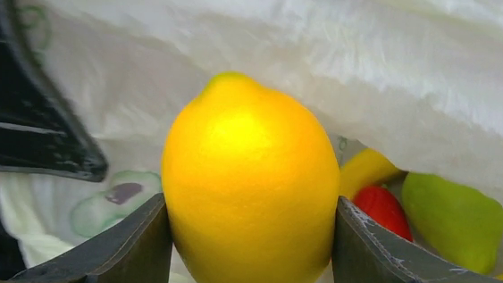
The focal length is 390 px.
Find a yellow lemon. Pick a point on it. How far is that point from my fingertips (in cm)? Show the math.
Where the fingertips would meet: pixel (254, 208), depth: about 14.8 cm
Yellow lemon: pixel (250, 165), depth: about 11.0 cm
Ahead = object depth - fingertip depth = 11.0 - 14.8 = -3.8 cm
Right of the fingertips: about -0.1 cm
Down from the fingertips: about -1.9 cm
Distance = sqrt(ahead^2 + right^2 + down^2) = sqrt((-3.8)^2 + (-0.1)^2 + (-1.9)^2) = 4.2 cm
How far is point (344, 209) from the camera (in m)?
0.127
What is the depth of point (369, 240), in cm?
9.9
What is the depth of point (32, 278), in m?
0.071
